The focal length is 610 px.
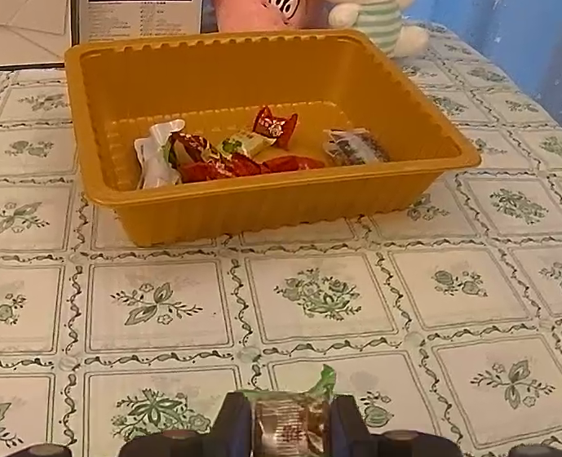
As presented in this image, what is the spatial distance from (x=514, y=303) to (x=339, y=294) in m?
0.125

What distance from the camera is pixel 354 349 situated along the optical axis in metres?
0.350

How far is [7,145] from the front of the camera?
473 mm

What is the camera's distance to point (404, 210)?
0.468 meters

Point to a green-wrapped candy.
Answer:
(289, 437)

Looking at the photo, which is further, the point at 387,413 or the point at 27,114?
the point at 27,114

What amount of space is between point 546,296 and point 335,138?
20.7 cm

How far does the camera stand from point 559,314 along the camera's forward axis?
394 millimetres

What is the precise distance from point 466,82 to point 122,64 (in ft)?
1.334

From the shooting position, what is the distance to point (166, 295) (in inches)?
14.48

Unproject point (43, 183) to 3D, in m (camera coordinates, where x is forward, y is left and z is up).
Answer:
(0.441, 0.181, 0.036)

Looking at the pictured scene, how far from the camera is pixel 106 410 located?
0.298 meters

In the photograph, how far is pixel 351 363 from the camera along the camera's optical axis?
0.342 m

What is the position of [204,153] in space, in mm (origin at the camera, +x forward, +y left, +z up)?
(443, 56, 56)

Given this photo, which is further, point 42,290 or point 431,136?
point 431,136

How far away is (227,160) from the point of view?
0.454m

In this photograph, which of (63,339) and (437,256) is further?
(437,256)

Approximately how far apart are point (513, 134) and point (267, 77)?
0.854 ft
